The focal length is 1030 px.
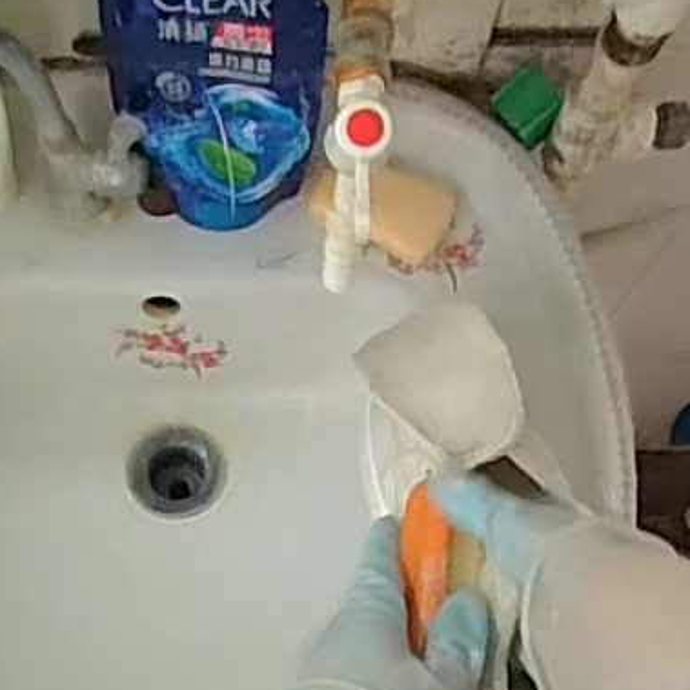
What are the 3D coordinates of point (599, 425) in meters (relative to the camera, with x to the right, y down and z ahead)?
(0.137, 0.045, 0.574)

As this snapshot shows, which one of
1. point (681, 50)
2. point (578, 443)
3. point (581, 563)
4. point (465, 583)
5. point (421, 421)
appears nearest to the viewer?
point (581, 563)

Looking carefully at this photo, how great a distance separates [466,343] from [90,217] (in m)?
0.246

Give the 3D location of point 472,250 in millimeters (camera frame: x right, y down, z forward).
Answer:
(75, -55, 639)

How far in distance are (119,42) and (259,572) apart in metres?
0.348

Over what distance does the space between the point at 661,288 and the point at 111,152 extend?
2.353 feet

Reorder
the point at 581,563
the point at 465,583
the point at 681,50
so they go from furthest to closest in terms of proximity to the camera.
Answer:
1. the point at 681,50
2. the point at 465,583
3. the point at 581,563

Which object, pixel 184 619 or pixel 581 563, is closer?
pixel 581 563

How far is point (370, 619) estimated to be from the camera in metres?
0.435

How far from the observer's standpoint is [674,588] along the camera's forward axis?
0.377 m

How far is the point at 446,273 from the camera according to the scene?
634mm

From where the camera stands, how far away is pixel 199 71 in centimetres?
55.1

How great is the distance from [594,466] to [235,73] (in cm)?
28.2

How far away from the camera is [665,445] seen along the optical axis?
1.232m

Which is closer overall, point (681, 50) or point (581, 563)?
point (581, 563)

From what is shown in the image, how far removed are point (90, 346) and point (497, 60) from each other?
309 mm

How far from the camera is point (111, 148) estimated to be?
58.6cm

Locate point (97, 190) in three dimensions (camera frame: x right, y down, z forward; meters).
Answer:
(-0.144, -0.089, 0.603)

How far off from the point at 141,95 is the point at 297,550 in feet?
1.021

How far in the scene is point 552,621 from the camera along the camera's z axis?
0.390 m

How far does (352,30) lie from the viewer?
19.40 inches

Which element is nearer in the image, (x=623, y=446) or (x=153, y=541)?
(x=623, y=446)

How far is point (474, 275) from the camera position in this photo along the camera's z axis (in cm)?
63.9
